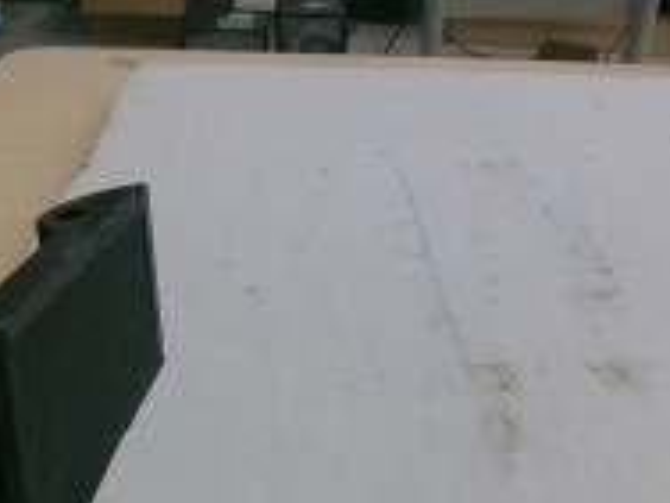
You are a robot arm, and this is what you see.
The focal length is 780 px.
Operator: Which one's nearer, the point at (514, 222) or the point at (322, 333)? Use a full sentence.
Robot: Of the point at (514, 222) and the point at (322, 333), the lower depth value goes to the point at (322, 333).
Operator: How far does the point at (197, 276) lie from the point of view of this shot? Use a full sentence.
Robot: The z-distance from the camera to the point at (197, 276) is 26.0 cm.
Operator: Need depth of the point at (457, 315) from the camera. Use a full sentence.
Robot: The depth of the point at (457, 315) is 24.6 cm.
